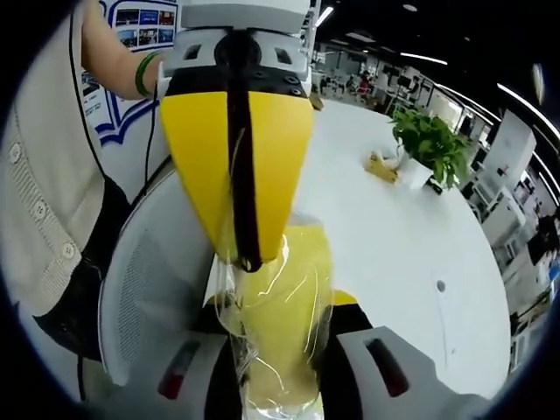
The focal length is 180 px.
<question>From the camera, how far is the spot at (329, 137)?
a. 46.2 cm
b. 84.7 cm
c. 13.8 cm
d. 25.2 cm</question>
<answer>b</answer>
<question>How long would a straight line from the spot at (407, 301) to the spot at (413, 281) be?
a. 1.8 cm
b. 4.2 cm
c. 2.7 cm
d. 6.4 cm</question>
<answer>d</answer>
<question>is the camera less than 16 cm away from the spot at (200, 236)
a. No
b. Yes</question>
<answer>a</answer>
